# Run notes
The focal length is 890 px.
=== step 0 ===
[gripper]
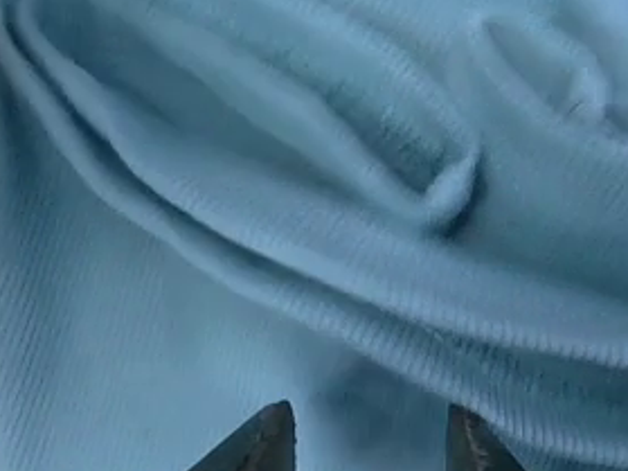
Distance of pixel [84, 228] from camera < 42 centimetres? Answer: Yes
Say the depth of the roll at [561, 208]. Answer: 15.4 centimetres
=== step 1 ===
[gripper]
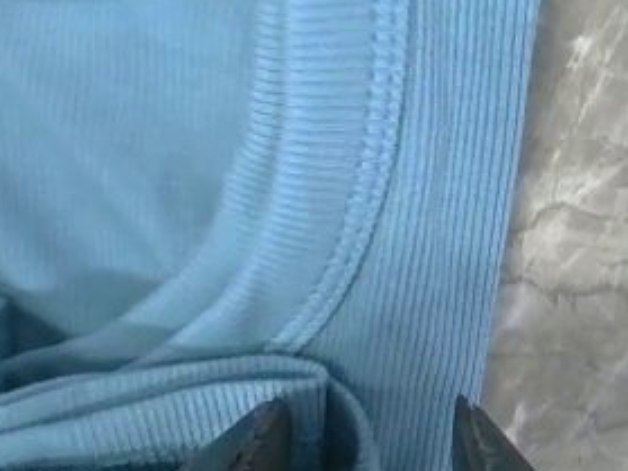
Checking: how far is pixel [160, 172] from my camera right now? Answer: 15.9 centimetres
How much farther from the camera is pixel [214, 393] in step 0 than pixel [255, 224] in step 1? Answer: 2.8 centimetres
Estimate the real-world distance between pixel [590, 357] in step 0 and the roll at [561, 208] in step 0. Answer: 2.7 centimetres
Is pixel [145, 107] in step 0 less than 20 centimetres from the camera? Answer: Yes
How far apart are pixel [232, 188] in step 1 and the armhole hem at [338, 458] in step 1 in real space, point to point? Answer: 5.3 centimetres
